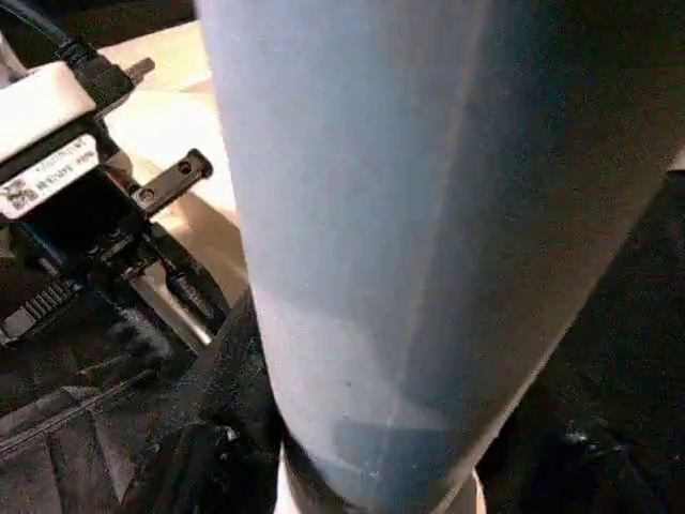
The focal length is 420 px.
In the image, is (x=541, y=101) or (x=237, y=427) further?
(x=237, y=427)

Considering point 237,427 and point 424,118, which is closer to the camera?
point 424,118

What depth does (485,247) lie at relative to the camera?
0.045 metres

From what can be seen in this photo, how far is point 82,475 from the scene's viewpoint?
0.644 ft

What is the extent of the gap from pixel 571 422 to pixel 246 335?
0.207 ft

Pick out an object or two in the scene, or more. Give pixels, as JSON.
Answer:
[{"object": "leg", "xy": [428, 214]}]

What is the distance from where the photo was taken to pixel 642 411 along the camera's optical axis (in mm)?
215

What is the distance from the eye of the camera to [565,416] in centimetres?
7.4

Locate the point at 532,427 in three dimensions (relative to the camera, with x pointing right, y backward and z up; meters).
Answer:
(0.035, -0.077, -0.031)

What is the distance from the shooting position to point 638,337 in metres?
0.246

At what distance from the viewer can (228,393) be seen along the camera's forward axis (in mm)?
77

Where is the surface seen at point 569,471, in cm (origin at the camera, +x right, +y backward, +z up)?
(3.8, -7.0, -3.6)

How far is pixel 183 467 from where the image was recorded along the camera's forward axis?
0.210 feet

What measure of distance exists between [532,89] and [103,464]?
0.239 meters

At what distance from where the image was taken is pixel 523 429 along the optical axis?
79 millimetres
